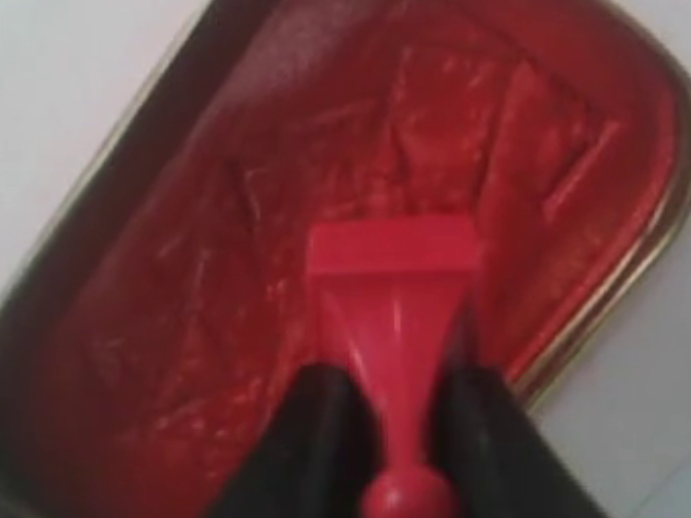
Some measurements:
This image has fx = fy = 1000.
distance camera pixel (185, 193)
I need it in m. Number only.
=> 0.170
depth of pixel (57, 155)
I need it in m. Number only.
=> 0.172
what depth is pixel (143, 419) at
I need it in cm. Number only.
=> 18.0
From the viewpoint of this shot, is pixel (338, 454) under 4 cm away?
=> No.
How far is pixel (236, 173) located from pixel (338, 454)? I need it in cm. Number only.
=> 8.1
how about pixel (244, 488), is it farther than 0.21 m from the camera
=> No.
